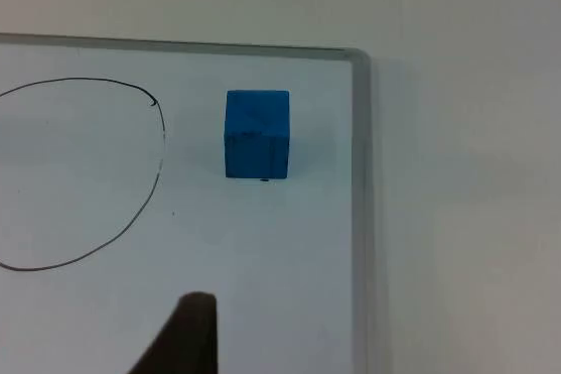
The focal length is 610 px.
Prompt: The blue cube at pixel (257, 135): how long? Reply in plain English.
Response: At full length, the blue cube at pixel (257, 135) measures close to 0.07 metres.

Prompt: From this photo, how wide is the blue cube at pixel (257, 135)? Reply in plain English.
Response: To fit around the blue cube at pixel (257, 135), the fingers should spread 0.05 metres.

Prompt: From this vantage point, how far off is the blue cube at pixel (257, 135)? Reply in plain English.
Response: The camera's distance to the blue cube at pixel (257, 135) comes out to 0.45 metres.

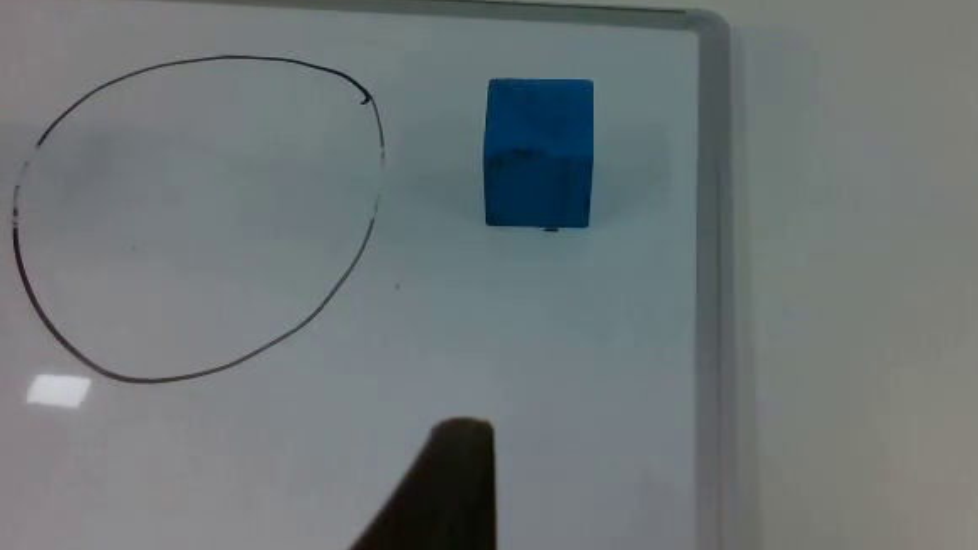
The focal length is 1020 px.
Prompt: From this vantage point, how far off is the blue cube at pixel (540, 154)? Reply in plain English.
Response: The camera's distance to the blue cube at pixel (540, 154) comes out to 0.45 metres.

